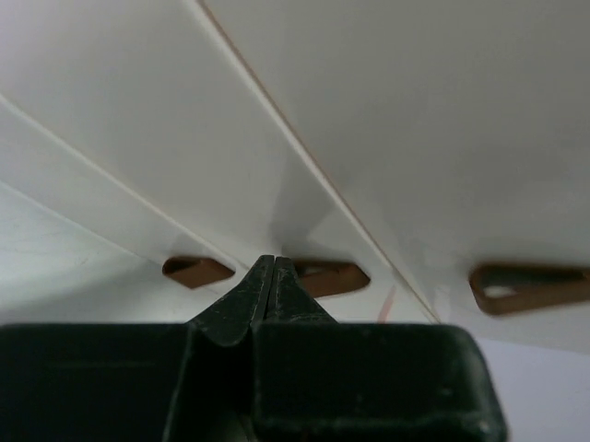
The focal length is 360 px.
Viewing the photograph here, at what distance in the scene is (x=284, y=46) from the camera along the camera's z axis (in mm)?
66

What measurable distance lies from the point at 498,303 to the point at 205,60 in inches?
4.31

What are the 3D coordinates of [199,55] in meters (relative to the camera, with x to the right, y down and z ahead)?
(-0.018, -0.034, 0.073)

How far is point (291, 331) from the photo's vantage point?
0.113ft

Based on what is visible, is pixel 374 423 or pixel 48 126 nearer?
pixel 374 423

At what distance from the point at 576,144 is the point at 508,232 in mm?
35

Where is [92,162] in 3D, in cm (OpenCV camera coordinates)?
(-6.8, -2.1, 12.5)

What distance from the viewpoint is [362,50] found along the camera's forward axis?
6.2 centimetres

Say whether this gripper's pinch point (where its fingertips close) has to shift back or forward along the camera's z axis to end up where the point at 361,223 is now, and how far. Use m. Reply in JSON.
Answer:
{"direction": "back", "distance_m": 0.036}

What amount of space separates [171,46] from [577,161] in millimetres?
83

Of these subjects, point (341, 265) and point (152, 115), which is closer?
point (152, 115)

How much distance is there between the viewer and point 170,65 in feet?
0.257

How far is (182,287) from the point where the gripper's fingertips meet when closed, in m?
0.106

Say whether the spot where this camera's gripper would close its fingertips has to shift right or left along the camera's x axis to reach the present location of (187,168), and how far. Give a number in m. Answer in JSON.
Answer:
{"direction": "left", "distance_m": 0.026}

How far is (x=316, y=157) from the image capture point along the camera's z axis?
0.297 feet

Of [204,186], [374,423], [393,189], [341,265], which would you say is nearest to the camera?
[374,423]

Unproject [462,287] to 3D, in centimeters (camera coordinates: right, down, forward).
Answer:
(6.6, 2.4, 13.6)

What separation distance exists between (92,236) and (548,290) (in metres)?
0.194

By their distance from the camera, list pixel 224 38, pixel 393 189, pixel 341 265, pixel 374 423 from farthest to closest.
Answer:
1. pixel 341 265
2. pixel 393 189
3. pixel 224 38
4. pixel 374 423

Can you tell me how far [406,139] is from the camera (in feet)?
0.253

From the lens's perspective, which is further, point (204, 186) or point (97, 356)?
point (204, 186)

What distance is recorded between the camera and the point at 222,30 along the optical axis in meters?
0.066

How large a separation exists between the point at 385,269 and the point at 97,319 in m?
0.149

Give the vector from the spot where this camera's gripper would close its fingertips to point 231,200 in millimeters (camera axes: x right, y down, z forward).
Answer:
(-14, -25, -28)

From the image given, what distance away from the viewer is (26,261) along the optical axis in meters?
0.160

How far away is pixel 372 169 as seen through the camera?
0.292 ft

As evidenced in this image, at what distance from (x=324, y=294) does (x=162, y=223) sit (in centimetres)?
7.6
